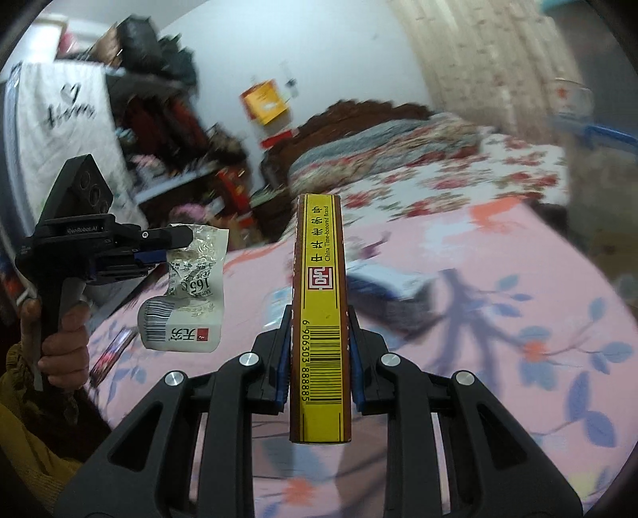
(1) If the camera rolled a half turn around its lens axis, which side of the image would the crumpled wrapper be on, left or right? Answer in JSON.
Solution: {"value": "right"}
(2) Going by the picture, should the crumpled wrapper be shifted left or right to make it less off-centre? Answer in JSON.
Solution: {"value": "right"}
